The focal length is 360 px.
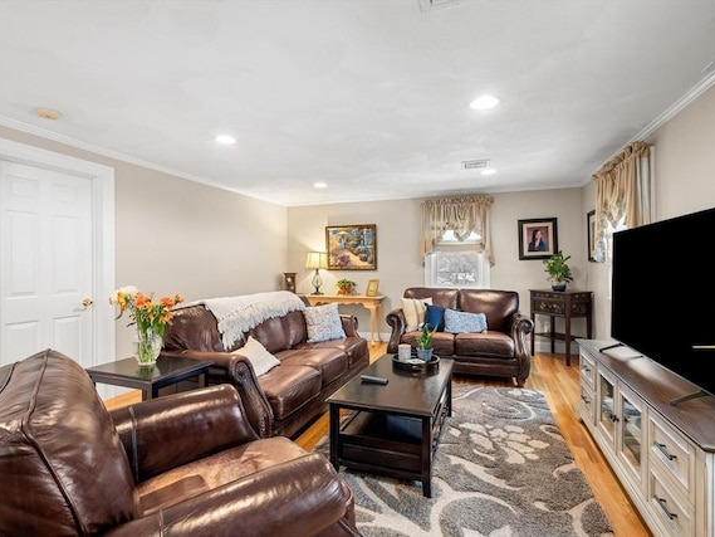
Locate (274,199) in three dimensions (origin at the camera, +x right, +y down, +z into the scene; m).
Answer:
(-1.31, -1.09, 5.76)

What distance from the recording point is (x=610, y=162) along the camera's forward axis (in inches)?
137

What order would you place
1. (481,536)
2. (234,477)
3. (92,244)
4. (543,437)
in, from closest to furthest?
(234,477) < (481,536) < (543,437) < (92,244)

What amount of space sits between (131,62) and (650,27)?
2.55m

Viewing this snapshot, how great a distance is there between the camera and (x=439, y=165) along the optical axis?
3.88 metres

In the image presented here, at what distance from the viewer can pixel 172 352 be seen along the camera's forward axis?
2.54 metres

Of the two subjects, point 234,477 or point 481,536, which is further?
point 481,536

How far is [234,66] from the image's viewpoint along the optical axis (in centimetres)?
197

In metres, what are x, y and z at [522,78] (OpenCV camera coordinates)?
(0.95, -1.10, 2.10)

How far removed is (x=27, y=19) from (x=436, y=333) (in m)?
3.87

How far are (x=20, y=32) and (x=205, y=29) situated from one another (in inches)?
33.8

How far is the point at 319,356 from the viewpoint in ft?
10.0

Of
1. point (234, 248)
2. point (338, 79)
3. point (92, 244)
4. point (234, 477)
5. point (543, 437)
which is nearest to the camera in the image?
point (234, 477)

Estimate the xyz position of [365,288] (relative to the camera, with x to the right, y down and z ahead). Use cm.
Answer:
(12, 33, 586)

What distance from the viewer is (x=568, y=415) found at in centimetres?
290

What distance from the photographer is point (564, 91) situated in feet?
7.41

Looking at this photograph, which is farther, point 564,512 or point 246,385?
point 246,385

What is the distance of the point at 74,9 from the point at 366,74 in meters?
1.35

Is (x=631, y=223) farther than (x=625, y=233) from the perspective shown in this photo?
Yes

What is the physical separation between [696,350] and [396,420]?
1585 millimetres

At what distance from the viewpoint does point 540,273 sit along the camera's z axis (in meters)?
5.01

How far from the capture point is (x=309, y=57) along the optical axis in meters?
1.89

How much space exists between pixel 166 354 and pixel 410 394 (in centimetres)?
167
